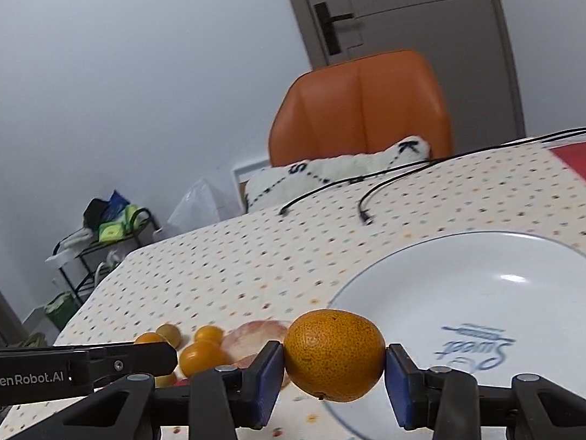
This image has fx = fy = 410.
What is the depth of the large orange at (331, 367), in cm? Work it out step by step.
Physical span ≈ 3.1 cm
Opposite edges: (327, 399), (340, 311)
Span in pixels = √((340 - 327)² + (399 - 311)²) = 89 px
Distance from the camera = focal length × physical span / span in pixels = 410 × 3.1 / 89 = 14.3 cm
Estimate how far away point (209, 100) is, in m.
1.685
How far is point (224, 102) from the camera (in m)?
1.690
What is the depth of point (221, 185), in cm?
187.5
